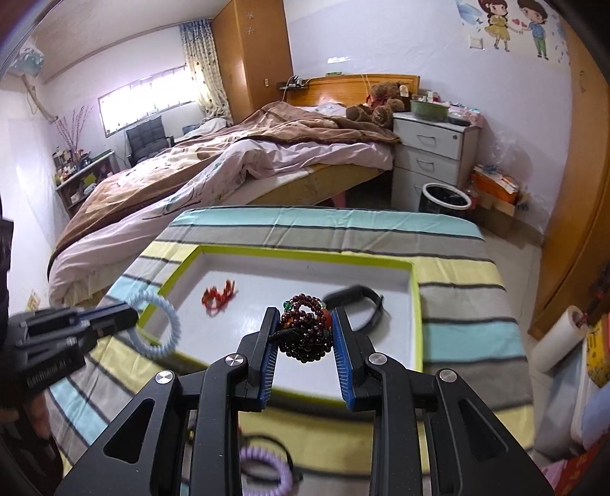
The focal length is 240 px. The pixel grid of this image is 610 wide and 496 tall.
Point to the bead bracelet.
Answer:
(305, 330)

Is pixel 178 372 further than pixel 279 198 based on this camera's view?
No

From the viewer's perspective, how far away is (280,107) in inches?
72.91

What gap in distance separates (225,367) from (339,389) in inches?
5.37

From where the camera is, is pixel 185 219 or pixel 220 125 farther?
pixel 220 125

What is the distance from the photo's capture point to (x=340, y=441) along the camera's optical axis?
13.9cm

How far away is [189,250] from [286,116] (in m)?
1.706

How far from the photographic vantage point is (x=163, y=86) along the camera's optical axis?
188.1cm

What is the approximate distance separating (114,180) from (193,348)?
5.604ft

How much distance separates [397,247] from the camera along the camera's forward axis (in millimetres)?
303

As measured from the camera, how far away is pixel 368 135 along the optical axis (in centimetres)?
104.5

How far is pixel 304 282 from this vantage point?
27.4 centimetres

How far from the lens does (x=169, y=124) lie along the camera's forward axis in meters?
2.134

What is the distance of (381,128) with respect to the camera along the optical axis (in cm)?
108.2

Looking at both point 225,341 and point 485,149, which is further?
point 485,149

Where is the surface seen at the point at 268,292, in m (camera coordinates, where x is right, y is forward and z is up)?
(-0.040, 0.268, -0.042)

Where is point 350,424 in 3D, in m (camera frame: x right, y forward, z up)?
(0.038, 0.149, -0.134)

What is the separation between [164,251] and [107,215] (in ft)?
1.743
